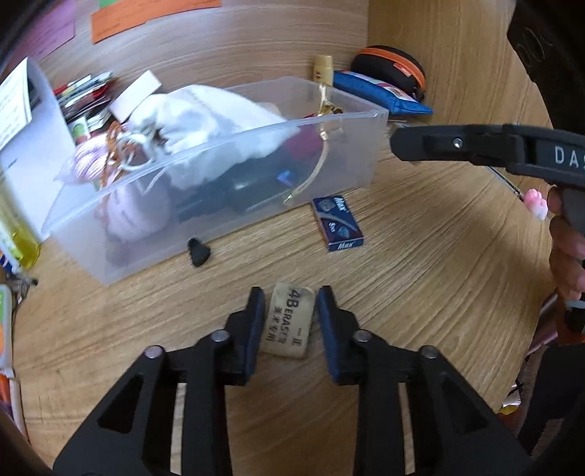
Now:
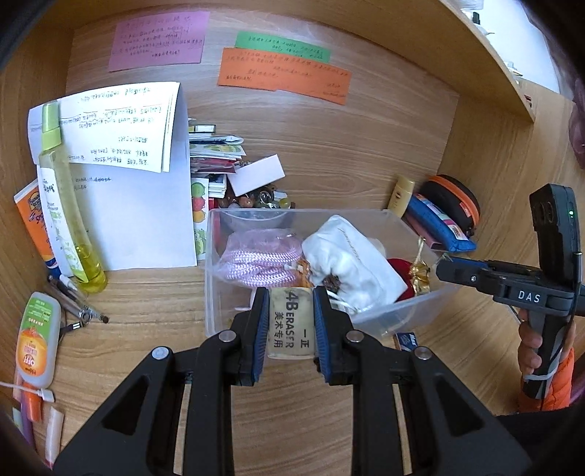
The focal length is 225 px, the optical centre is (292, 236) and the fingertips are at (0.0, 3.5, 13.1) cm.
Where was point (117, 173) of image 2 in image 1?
[15, 149]
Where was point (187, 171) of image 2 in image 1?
[60, 117]
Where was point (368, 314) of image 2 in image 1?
[196, 151]
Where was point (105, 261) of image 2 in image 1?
[36, 235]
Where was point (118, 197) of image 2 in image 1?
[24, 170]
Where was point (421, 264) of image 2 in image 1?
[325, 107]
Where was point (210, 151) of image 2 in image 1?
[83, 94]
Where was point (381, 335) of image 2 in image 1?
[282, 203]
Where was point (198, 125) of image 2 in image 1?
[79, 81]
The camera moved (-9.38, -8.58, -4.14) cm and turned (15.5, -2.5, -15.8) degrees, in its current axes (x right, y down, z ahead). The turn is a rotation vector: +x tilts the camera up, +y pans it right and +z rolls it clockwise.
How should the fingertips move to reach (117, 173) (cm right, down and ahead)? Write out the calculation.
In image 1: (15, 149)
Lens distortion: too large to triangulate
Estimated depth ≈ 17.1 cm
Right of the camera ≈ -17.9 cm
Down from the camera ≈ -6.5 cm
Offset = (right, down, depth) - fingertips = (-17.9, -6.5, 17.1) - (0.0, 3.5, 13.1) = (-17.9, -10.0, 4.0) cm
Is that point where the fingertips would close? no
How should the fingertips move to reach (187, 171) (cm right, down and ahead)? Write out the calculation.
In image 1: (60, 117)
Lens distortion: too large to triangulate
Estimated depth ≈ 19.6 cm
Right of the camera ≈ -10.3 cm
Down from the camera ≈ -6.4 cm
Offset = (right, down, depth) - fingertips = (-10.3, -6.4, 19.6) - (0.0, 3.5, 13.1) = (-10.3, -9.9, 6.5) cm
Is that point where the fingertips would close? no
